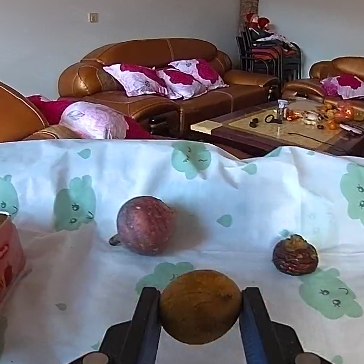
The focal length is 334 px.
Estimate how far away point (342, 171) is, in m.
0.311
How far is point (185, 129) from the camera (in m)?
2.341
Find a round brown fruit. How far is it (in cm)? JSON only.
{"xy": [200, 307], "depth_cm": 10.6}
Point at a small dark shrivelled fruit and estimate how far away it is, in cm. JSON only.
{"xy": [294, 254], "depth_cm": 25.9}
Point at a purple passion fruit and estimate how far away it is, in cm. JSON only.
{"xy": [146, 226], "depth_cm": 26.2}
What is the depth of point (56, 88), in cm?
242.6
